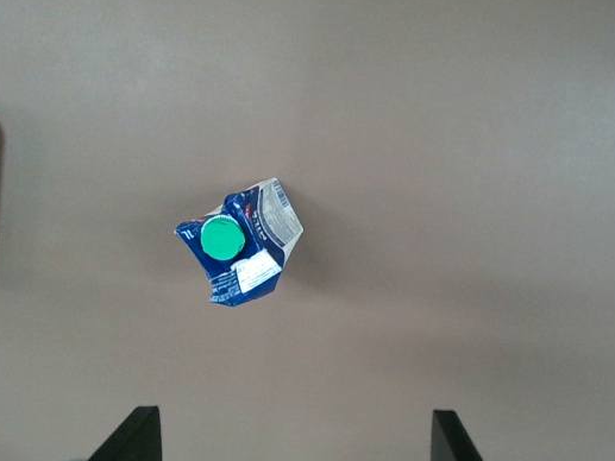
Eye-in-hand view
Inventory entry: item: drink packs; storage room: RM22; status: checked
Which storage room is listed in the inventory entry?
RM22
I need to know: is the surface at (57, 201) over 30 centimetres from the camera? (Y/N)
Y
Camera-to-surface at (525, 197) range? Roughly is fine.
It's 52 centimetres away.
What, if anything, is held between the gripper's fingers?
The gripper isn't holding anything.
What's the range from the camera to the carton near (236, 246)? Roughly is fine.
I'd estimate 34 centimetres.
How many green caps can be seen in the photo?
There is one green cap.
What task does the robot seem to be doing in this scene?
Reaching to pick something up
